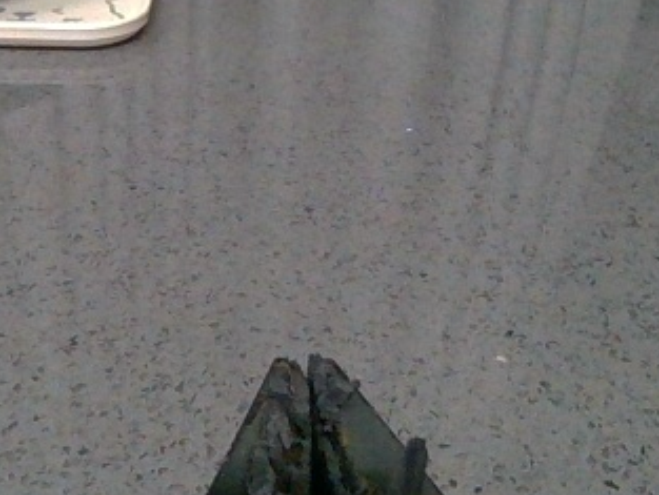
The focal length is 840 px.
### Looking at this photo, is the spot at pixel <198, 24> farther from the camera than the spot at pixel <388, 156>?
Yes.

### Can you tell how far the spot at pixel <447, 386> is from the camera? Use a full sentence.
By my estimate, the spot at pixel <447, 386> is 23.2 centimeters from the camera.

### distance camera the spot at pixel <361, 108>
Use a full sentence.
The scene depth at the spot at pixel <361, 108> is 38.1 centimeters.

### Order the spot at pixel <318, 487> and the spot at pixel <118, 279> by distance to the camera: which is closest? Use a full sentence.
Between the spot at pixel <318, 487> and the spot at pixel <118, 279>, the lens is nearest to the spot at pixel <318, 487>.

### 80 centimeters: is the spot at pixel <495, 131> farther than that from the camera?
No.

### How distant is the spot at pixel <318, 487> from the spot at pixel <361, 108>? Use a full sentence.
In the real scene, the spot at pixel <361, 108> and the spot at pixel <318, 487> are separated by 31.0 centimeters, point to point.

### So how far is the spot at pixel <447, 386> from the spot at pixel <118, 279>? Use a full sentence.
In the real scene, the spot at pixel <447, 386> and the spot at pixel <118, 279> are separated by 10.3 centimeters, point to point.

